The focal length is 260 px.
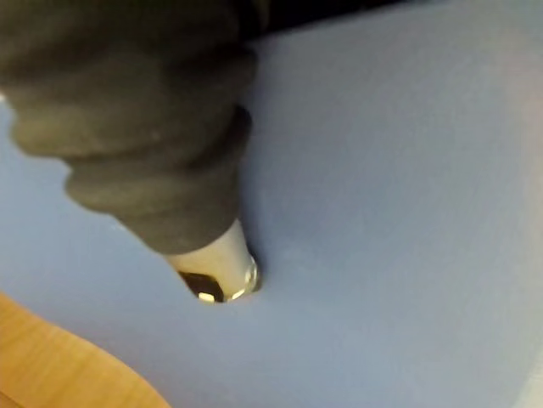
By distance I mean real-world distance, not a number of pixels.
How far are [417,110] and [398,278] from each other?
53 mm

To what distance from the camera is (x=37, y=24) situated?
3.3cm

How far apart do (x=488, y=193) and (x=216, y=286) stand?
0.08 m

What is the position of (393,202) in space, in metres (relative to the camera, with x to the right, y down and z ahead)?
(0.037, -0.003, 0.074)

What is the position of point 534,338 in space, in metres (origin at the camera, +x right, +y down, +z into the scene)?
(0.115, 0.054, 0.106)

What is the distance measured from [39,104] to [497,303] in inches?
4.79

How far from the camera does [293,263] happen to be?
0.09 metres

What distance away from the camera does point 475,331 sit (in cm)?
8.6

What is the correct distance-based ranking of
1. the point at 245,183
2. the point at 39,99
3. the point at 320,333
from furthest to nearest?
the point at 320,333
the point at 245,183
the point at 39,99

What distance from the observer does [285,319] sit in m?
0.11

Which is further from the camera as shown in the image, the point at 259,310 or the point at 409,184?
the point at 259,310

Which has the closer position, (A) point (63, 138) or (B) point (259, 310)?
(A) point (63, 138)

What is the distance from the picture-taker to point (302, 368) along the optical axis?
117 millimetres

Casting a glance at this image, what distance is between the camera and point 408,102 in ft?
0.22

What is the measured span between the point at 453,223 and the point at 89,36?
0.292 ft

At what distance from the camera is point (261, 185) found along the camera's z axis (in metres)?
0.08

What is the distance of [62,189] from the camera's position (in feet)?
0.41

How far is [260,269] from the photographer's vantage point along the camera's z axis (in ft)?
0.30

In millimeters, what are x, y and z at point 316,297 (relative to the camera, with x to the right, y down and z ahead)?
(20, 32, 96)

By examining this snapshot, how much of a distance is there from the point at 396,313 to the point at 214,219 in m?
0.07

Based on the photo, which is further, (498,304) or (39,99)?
(498,304)

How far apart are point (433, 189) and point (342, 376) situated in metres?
0.09

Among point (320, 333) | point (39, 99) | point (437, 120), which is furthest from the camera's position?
point (320, 333)
